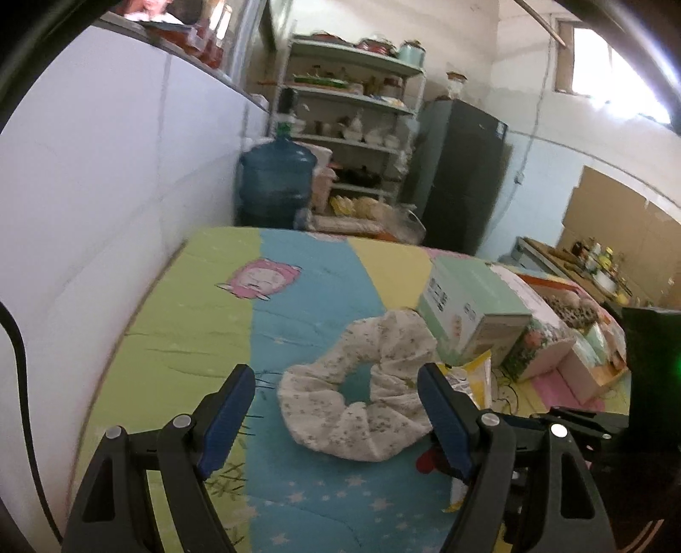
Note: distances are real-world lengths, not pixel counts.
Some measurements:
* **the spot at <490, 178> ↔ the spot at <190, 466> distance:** 234.4 centimetres
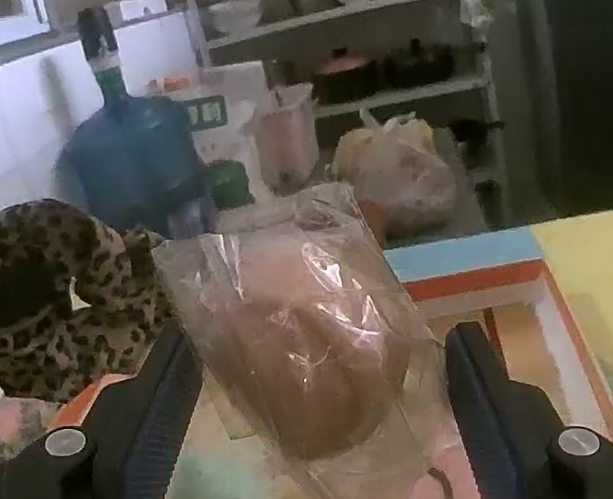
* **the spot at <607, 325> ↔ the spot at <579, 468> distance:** 27.5 centimetres
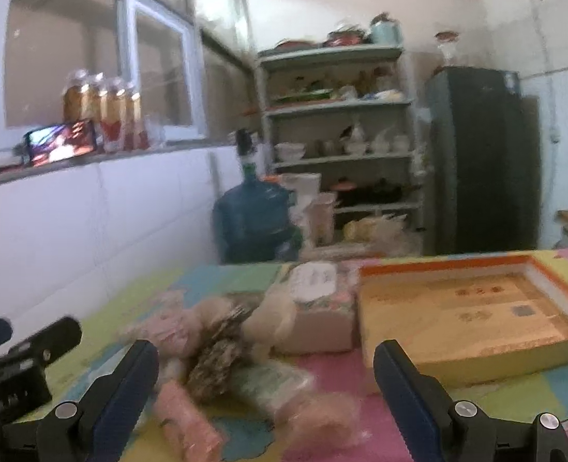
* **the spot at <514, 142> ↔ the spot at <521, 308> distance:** 187.6 centimetres
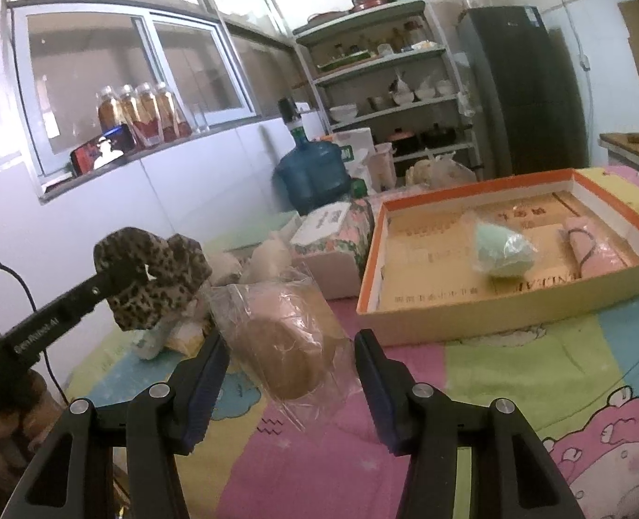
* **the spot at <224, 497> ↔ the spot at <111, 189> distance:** 55.9 centimetres
